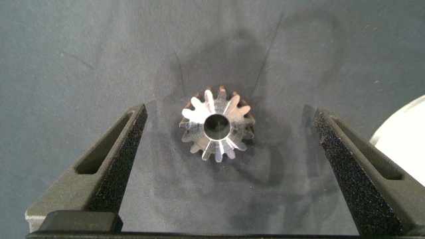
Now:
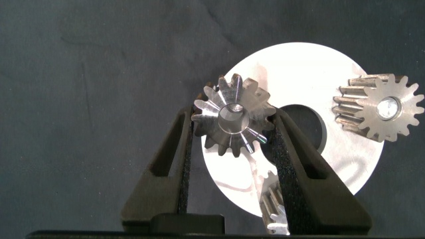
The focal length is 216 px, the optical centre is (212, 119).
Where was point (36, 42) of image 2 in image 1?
out of view
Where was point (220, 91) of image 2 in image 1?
moved
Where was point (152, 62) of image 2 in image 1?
[358, 47]
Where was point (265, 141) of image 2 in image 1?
on the gripper
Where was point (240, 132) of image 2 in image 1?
moved
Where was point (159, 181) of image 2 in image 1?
on the gripper
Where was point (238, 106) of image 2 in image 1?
moved
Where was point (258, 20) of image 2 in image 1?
out of view
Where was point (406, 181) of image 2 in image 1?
out of view
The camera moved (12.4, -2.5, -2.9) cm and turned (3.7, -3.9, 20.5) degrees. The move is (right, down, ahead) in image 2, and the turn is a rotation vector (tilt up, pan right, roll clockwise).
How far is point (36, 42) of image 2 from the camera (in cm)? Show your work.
In image 1: out of view, so can't triangulate
Estimated depth ≈ 15.9 cm
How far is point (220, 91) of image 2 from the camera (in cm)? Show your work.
In image 1: it moved, so can't triangulate
Estimated depth ≈ 10.8 cm
